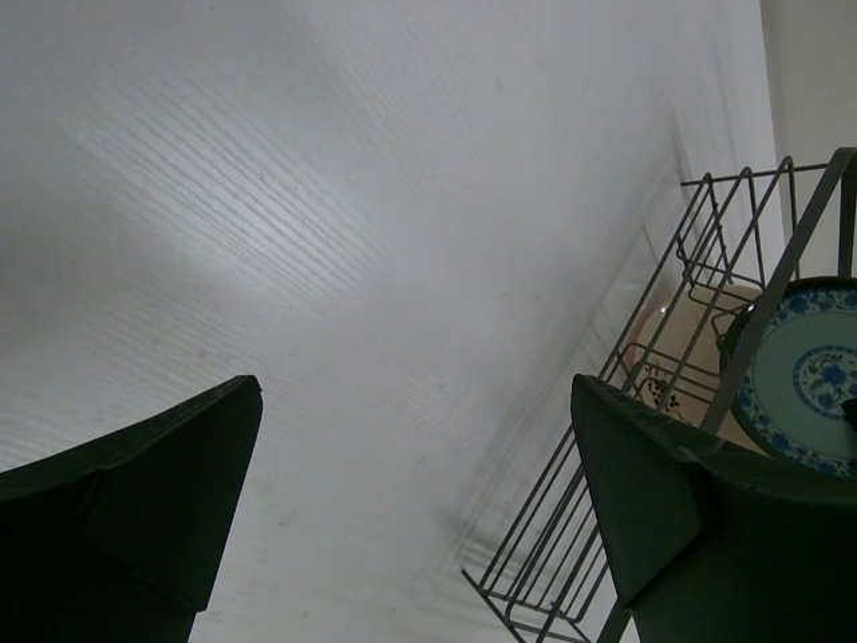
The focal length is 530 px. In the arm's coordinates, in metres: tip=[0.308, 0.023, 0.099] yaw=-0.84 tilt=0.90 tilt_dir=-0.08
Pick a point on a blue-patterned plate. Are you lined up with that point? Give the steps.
Blue-patterned plate: pixel (804, 382)
Spot straight below the gripper: (271, 320)
Error right in the picture ≈ 0.339 m
Error up in the picture ≈ -0.093 m
Picture right, in the arm's axes = (cos(yaw), sin(yaw)) = (cos(-0.84), sin(-0.84)) = (0.667, -0.745)
Picture up, in the arm's axes = (-sin(yaw), cos(yaw)) = (0.745, 0.667)
Move = error right * picture right + error up * picture up = 0.339 * (0.667, -0.745) + (-0.093) * (0.745, 0.667) = (0.157, -0.315) m
New position = tip + move = (0.308, 0.023) + (0.157, -0.315) = (0.465, -0.292) m
Length of the move = sqrt(0.157^2 + (-0.315)^2) = 0.352 m
Lined up (within 0.02 m)? 0.352 >= 0.02, so no
